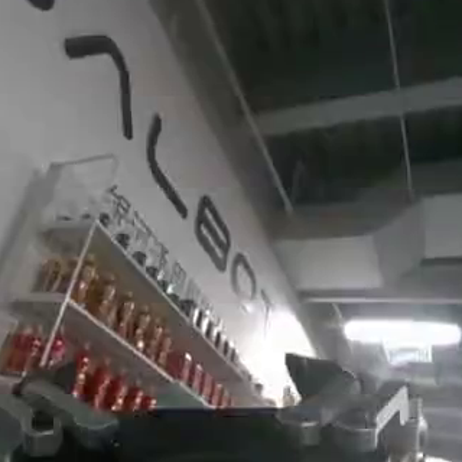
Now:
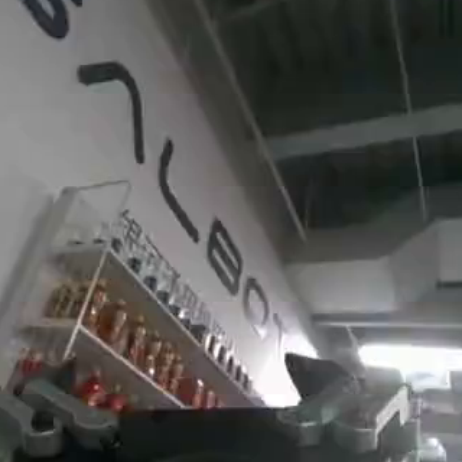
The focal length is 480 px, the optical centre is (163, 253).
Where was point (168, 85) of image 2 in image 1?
[156, 59]
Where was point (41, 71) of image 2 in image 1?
[27, 43]
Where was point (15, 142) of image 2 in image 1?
[1, 116]
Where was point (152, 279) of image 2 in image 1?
[140, 254]
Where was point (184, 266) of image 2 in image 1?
[172, 241]
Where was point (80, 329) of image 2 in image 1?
[69, 304]
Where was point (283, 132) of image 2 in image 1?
[272, 108]
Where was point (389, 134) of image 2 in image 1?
[377, 111]
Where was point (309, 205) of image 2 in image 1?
[297, 182]
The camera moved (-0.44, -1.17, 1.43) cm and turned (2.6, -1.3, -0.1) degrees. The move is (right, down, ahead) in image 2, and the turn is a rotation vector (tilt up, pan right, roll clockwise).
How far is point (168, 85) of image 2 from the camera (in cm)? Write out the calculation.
In image 1: (156, 59)
Lens distortion: small
With the camera's turn undone = (156, 59) rotated by (-2.6, 1.3, 0.1) degrees = (167, 84)
Disparity in x = 167 - 168 = -1 px, too small to triangulate
Depth by eye ≈ 319.5 cm
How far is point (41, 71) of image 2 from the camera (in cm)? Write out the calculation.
In image 1: (27, 43)
Lens distortion: small
With the camera's turn undone = (27, 43) rotated by (-2.6, 1.3, 0.1) degrees = (41, 69)
Disparity in y = 69 - 71 = -2 px, too small to triangulate
Depth by eye ≈ 217.2 cm
